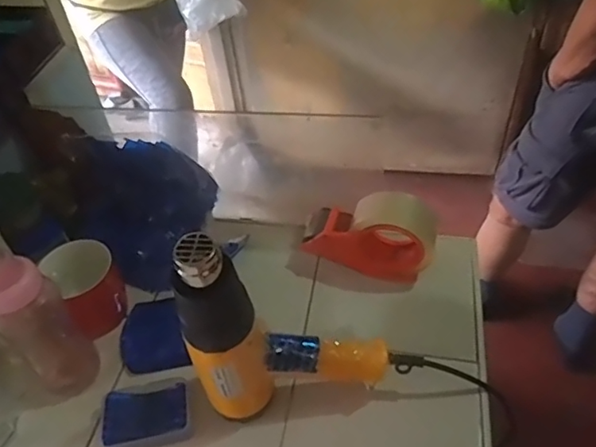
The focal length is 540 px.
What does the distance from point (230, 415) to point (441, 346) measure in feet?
0.841

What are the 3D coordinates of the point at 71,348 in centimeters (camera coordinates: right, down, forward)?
(-24.9, 13.7, 59.9)

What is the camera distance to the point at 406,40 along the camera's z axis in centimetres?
175.7

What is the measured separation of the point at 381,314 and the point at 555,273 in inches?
57.49

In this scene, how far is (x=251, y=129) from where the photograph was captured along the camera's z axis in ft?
7.055

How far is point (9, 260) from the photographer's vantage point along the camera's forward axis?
1.651 feet

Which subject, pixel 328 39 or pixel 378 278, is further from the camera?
pixel 328 39

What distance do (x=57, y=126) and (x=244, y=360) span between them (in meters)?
0.410

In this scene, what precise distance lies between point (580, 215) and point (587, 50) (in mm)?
1174

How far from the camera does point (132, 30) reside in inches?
58.89

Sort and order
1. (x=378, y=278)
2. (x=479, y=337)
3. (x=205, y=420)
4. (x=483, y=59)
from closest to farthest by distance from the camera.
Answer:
1. (x=205, y=420)
2. (x=479, y=337)
3. (x=378, y=278)
4. (x=483, y=59)

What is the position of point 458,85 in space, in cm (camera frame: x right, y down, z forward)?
(55.0, -47.8, 184.2)

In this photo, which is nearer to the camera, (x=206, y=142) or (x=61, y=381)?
(x=61, y=381)

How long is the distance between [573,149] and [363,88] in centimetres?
94.6

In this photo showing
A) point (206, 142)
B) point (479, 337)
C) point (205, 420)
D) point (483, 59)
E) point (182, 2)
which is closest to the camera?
point (205, 420)

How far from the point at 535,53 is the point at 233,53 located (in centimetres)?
99.1

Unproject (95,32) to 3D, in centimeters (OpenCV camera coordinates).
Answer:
(-55.6, -52.8, 145.5)

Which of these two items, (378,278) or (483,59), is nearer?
(378,278)

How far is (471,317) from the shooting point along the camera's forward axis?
0.657 meters

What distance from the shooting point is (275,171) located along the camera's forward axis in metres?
2.234

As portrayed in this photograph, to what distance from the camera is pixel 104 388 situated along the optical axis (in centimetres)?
62.4

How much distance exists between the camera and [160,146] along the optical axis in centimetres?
67.2

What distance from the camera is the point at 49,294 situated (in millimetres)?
555
